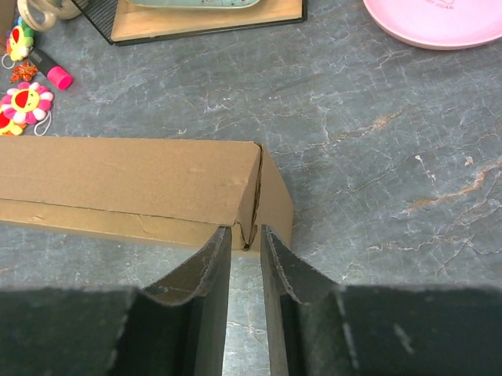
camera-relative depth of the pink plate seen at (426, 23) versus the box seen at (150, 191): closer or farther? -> farther
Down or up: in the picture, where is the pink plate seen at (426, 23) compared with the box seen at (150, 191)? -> up
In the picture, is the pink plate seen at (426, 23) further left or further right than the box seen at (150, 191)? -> right
